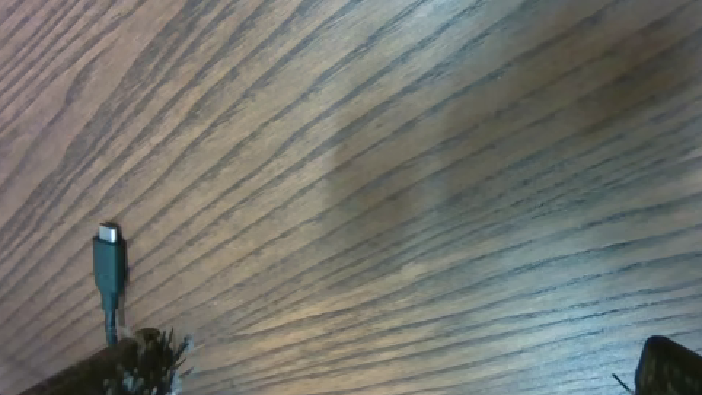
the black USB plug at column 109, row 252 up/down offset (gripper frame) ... down by 0.04 meters
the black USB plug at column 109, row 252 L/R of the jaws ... left
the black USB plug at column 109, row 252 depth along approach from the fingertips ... 0.10 meters
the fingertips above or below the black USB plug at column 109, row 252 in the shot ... below
